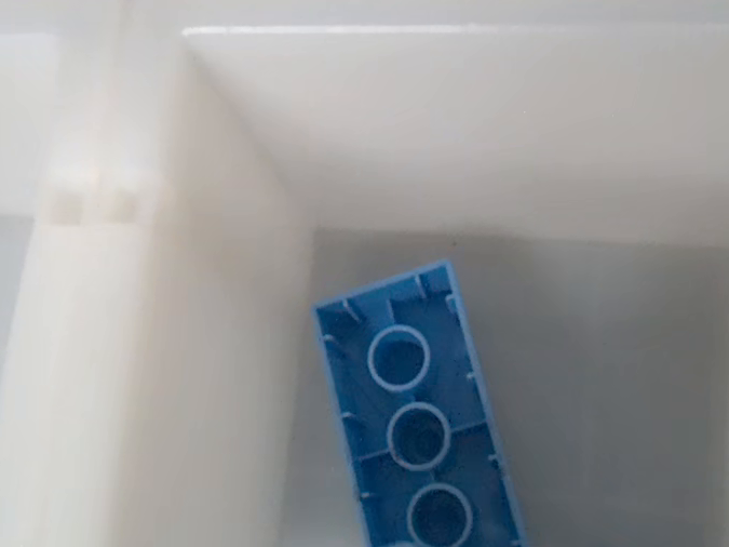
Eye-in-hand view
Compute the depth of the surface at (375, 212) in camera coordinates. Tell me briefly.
The surface at (375, 212) appears at a camera distance of 17.0 centimeters.

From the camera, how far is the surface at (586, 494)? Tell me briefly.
The surface at (586, 494) appears at a camera distance of 15.4 centimeters.

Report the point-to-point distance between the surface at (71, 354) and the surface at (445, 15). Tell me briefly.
The real-world distance between the surface at (71, 354) and the surface at (445, 15) is approximately 6.9 centimeters.

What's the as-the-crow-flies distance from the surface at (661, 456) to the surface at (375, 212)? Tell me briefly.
The straight-line distance between the surface at (661, 456) and the surface at (375, 212) is 8.2 centimeters.

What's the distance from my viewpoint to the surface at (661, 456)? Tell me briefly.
The distance from the camera to the surface at (661, 456) is 15.3 centimeters.

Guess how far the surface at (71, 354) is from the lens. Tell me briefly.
The surface at (71, 354) appears at a camera distance of 10.4 centimeters.

